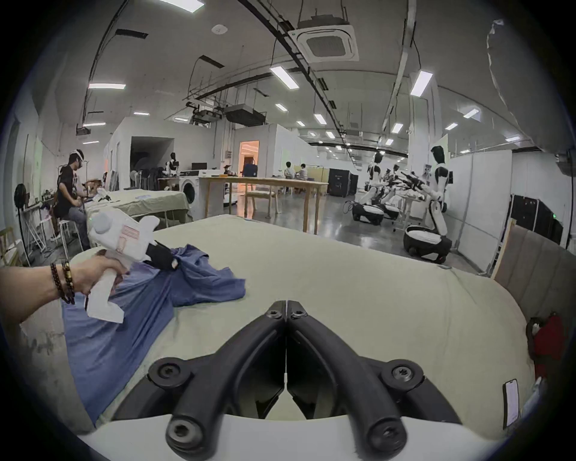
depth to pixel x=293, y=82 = 3.36m
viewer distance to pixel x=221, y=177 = 2.05m
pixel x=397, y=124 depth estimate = 4.76m
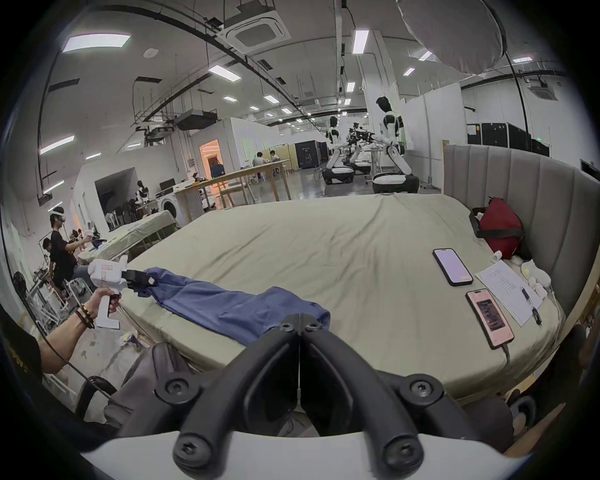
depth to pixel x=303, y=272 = 0.50m
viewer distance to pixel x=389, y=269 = 0.44m
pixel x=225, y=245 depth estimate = 0.76m
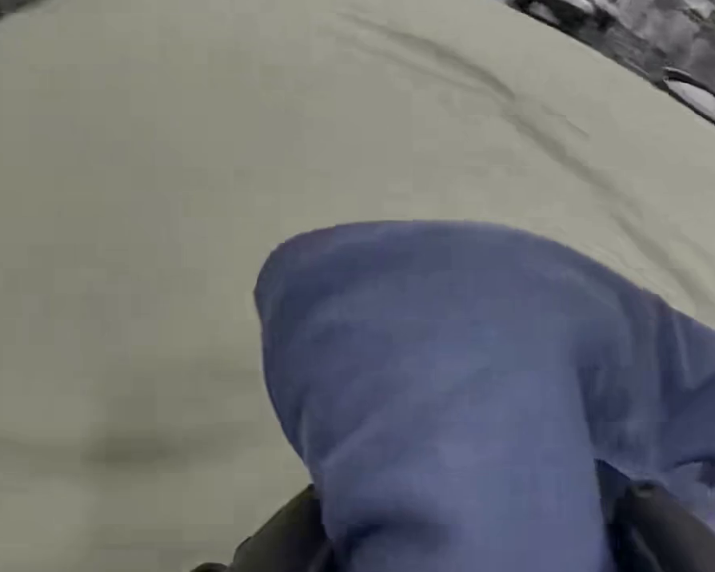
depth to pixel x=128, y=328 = 0.18m
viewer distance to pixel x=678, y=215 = 0.37m
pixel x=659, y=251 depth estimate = 0.31m
